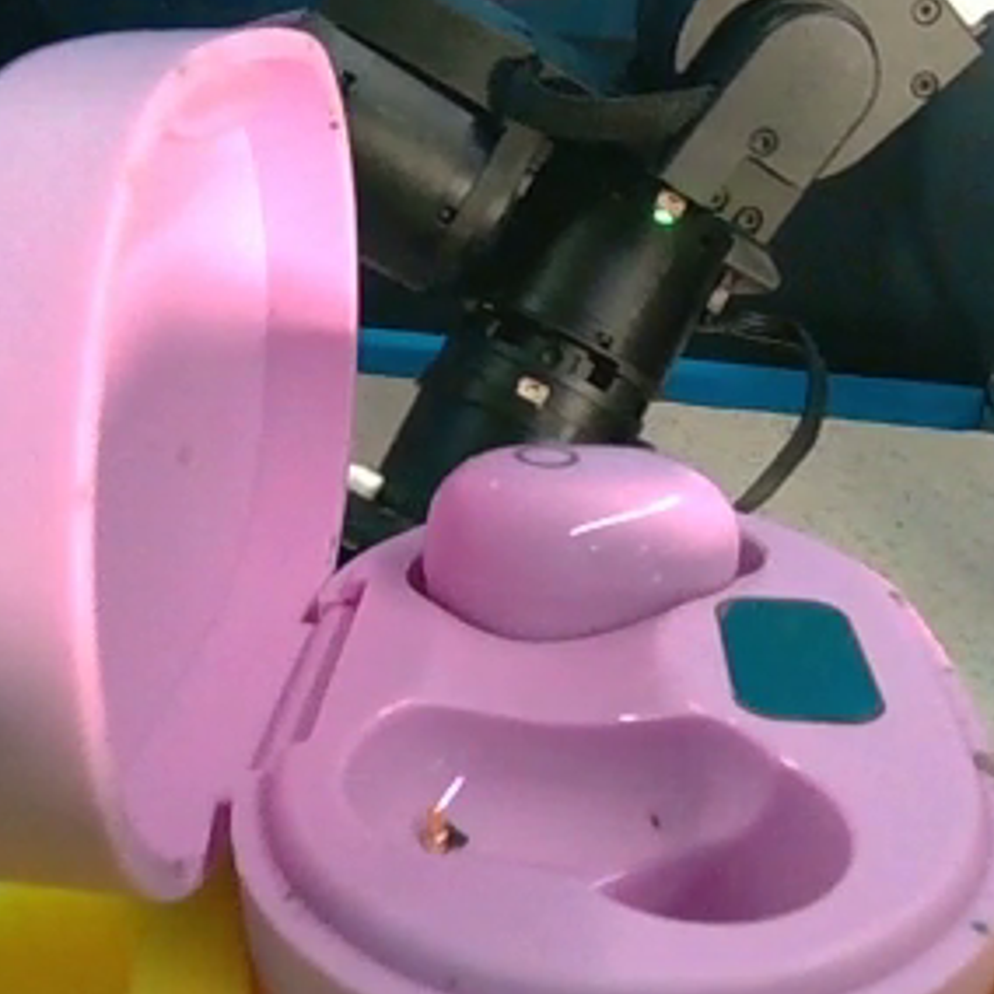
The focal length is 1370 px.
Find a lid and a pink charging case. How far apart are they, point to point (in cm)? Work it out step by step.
Lid: at (106, 246), depth ≈ 5.2 cm
Pink charging case: at (603, 796), depth ≈ 7.1 cm
Offset in the image plane ≈ 3.3 cm
Depth offset = 7.1 − 5.2 = 1.9 cm
Straight-line distance = √(offset in the image plane² + depth offset²) = √(3.3² + 1.9²) = 3.8 cm
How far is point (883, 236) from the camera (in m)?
0.725
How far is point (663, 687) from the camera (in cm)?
7.5
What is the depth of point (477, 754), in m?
0.072
